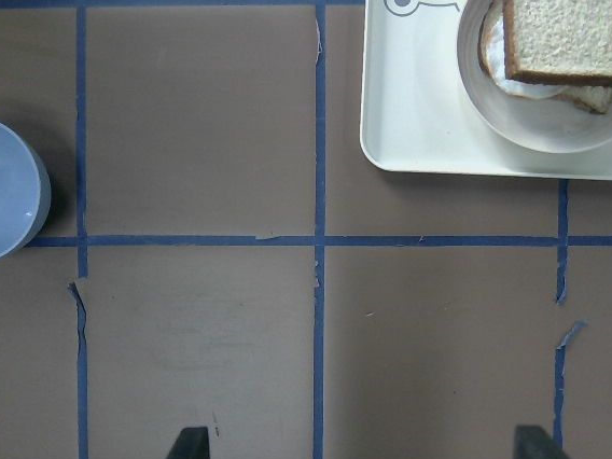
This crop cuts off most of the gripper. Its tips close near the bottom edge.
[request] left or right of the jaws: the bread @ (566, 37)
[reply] right
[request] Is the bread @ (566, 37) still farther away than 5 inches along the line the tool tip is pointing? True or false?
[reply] True.
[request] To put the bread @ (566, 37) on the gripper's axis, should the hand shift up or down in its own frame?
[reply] Up.
